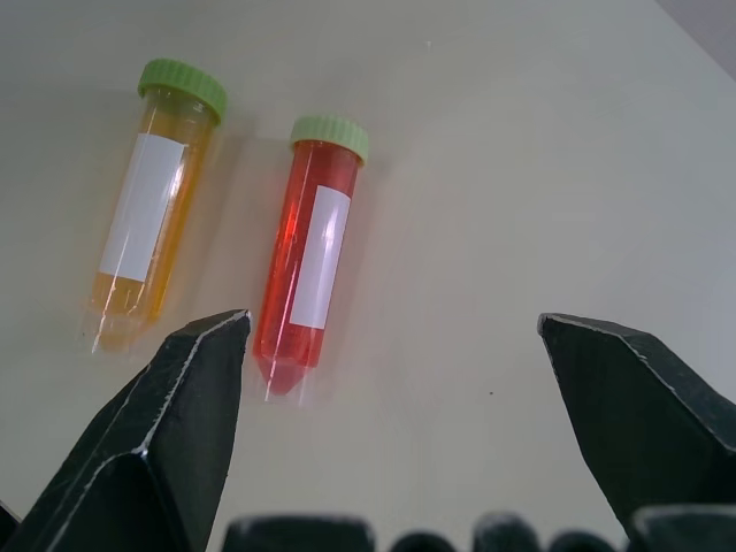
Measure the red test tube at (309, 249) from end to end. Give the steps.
Physical size ~ 12.1 cm
Edge pixels: (283, 395), (334, 116)
Size in pixels = sqrt((334 - 283)**2 + (395 - 116)**2) = 284 px
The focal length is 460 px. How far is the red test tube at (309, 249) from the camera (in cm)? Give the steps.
Depth = focal length * physical size / size in pixels = 460 * 12.1 / 284 = 19.6 cm
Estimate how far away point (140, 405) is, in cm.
6.2
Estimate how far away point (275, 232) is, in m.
0.212
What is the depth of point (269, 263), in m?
0.210
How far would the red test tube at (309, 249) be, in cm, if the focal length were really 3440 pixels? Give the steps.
Depth = focal length * physical size / size in pixels = 3440 * 12.1 / 284 = 146.6 cm
